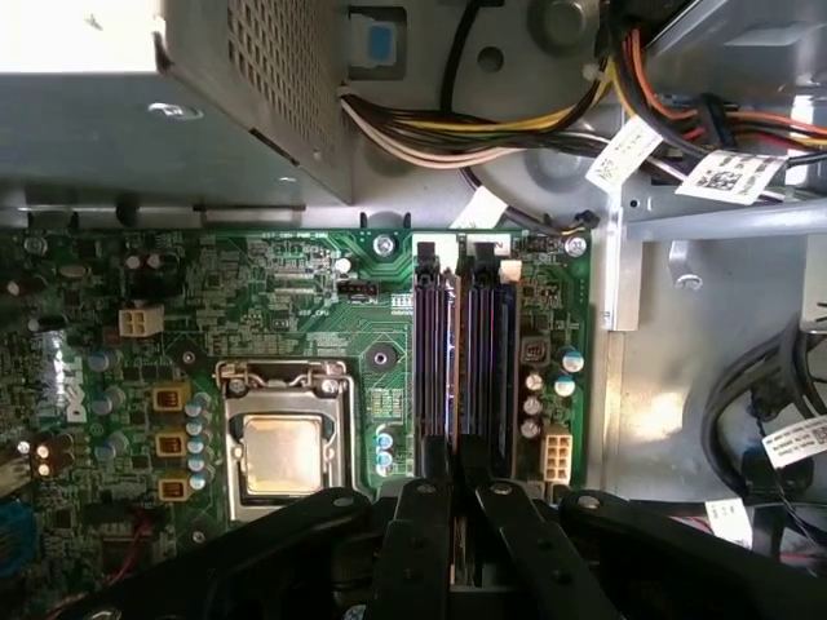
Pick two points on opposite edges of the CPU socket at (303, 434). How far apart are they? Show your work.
Actual size ≈ 4.8 cm
Endpoints: (226, 442), (350, 430)
Apparent size = sqrt((350 - 226)^2 + (442 - 430)^2) = 125 px
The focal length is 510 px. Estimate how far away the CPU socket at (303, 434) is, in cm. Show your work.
Distance from the camera = focal length * actual size / apparent size = 510 * 4.8 / 125 = 19.6 cm
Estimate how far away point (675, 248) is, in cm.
19.5
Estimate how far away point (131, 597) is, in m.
0.07
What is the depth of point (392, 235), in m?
0.19
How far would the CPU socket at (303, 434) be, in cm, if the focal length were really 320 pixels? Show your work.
Distance from the camera = focal length * actual size / apparent size = 320 * 4.8 / 125 = 12.3 cm
